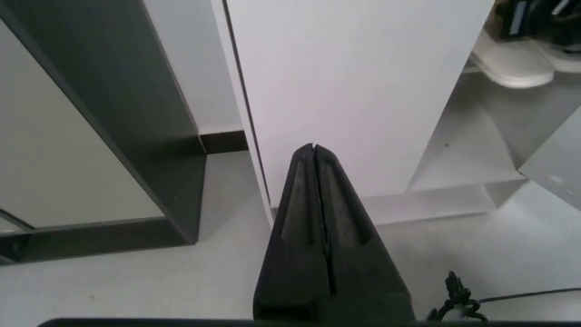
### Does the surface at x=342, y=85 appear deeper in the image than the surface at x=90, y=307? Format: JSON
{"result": false}

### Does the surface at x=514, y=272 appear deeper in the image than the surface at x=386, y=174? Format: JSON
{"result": true}

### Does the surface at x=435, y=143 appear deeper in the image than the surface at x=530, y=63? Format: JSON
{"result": true}

